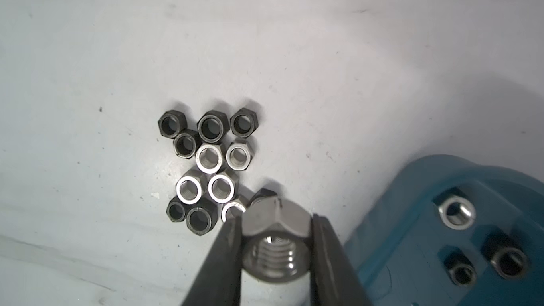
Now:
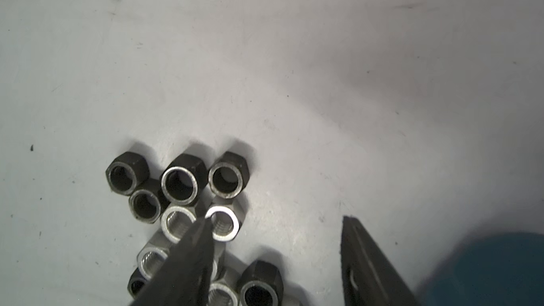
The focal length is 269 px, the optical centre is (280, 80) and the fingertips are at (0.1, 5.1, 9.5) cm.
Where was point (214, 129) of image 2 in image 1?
[234, 92]
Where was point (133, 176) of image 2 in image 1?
[177, 124]
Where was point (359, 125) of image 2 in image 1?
[332, 88]
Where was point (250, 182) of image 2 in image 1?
[259, 129]
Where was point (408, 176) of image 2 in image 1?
[365, 122]
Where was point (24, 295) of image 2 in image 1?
[80, 228]
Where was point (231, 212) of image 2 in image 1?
[245, 149]
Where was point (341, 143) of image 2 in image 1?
[320, 101]
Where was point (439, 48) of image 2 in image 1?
[381, 37]
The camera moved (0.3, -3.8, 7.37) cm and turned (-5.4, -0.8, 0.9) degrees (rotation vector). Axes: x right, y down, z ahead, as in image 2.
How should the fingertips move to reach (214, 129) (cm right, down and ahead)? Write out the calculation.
In image 1: (234, 92)
Lens distortion: small
Corrected for the turn = (234, 92) rotated by (5.4, 0.8, -0.9) degrees = (238, 67)
Disparity in y = 67 - 129 = -62 px
Pixels from centre = 67 - 80 = -13 px
Depth = (focal length × move down - pixels from centre × move ahead) / disparity = (269 × (-3.8) - (-13) × 7.37) / (-62) = (-1022.2 - (-95.81)) / (-62) = -926.39 / (-62) = 14.9 cm
Right of the camera = (x - centre x) × depth / focal length = (214 - 280) × 14.9 / 269 = -3.7 cm
Down from the camera = (y - centre y) × depth / focal length = (129 - 80) × 14.9 / 269 = 2.7 cm
Offset = (right, down, depth) - fingertips = (-3.7, 2.7, 14.9) - (0.1, 5.1, 9.5) = (-3.8, -2.4, 5.4) cm
If I closed now, would that point be between the fingertips? no
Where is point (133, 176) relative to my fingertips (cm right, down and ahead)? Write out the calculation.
In image 1: (177, 124)
Lens distortion: small
Corrected for the turn = (177, 124) rotated by (5.4, 0.8, -0.9) degrees = (183, 100)
Disparity in y = 100 - 176 = -76 px
Pixels from centre = 100 - 80 = 20 px
Depth = (focal length × move down - pixels from centre × move ahead) / disparity = (269 × (-3.8) - 20 × 7.37) / (-76) = (-1022.2 - 147.4) / (-76) = -1169.6 / (-76) = 15.4 cm
Right of the camera ≈ -8.4 cm
Down from the camera ≈ 5.1 cm
Offset = (right, down, depth) - fingertips = (-8.4, 5.1, 15.4) - (0.1, 5.1, 9.5) = (-8.5, 0.0, 5.9) cm
If I closed now, would that point be between the fingertips? no
